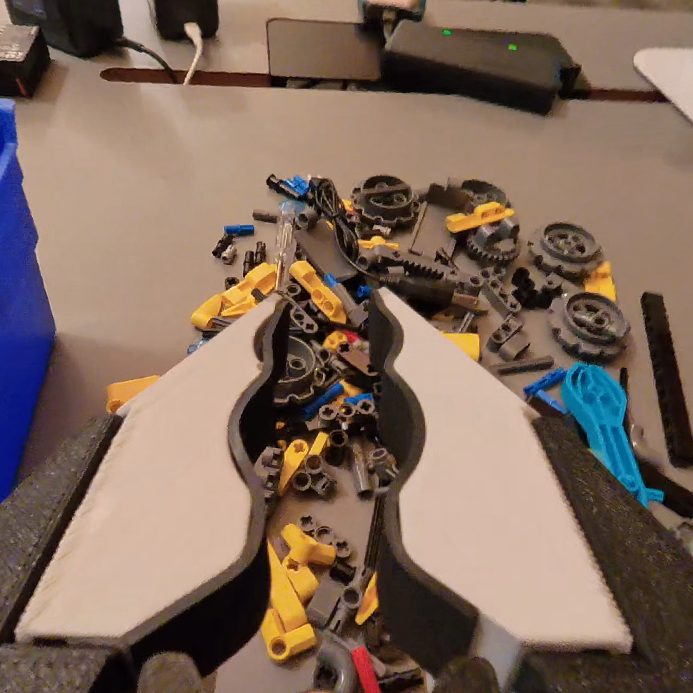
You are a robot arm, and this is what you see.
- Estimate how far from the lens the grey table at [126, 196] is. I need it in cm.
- approx. 32.3 cm
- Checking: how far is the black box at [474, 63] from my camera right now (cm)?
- approx. 42.7 cm
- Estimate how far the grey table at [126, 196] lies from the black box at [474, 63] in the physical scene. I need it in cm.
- approx. 26.8 cm
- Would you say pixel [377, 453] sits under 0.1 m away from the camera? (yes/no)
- no
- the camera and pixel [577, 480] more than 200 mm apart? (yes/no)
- no
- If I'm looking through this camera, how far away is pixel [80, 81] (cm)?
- approx. 39.4 cm
